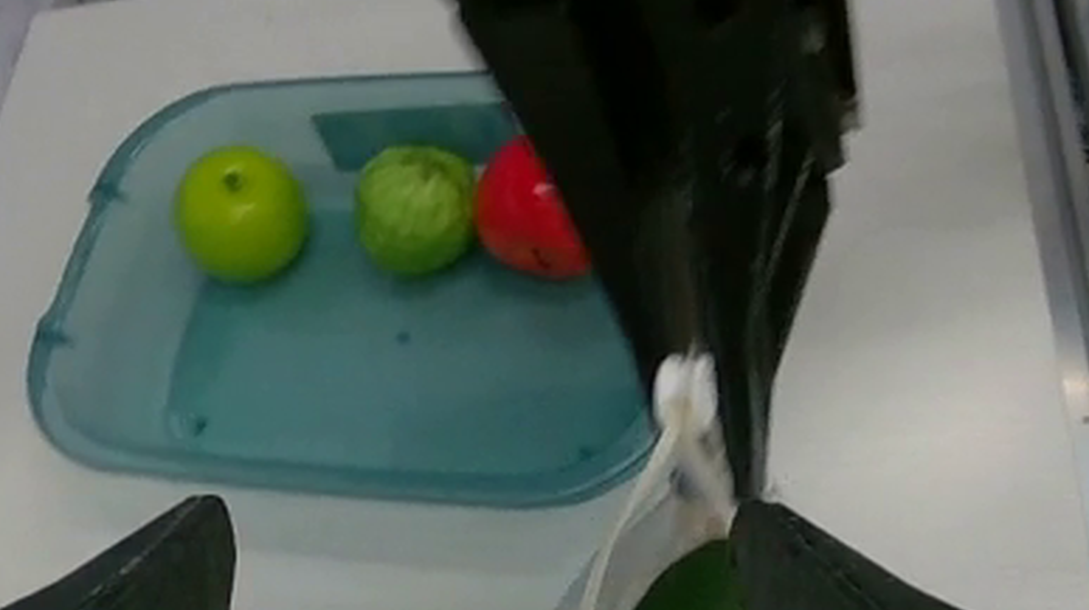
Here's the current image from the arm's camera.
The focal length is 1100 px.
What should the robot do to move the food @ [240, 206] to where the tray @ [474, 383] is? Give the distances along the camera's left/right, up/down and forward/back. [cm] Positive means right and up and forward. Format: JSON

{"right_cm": 13.5, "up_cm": -10.2, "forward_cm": -1.5}

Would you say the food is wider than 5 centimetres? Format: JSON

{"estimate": true}

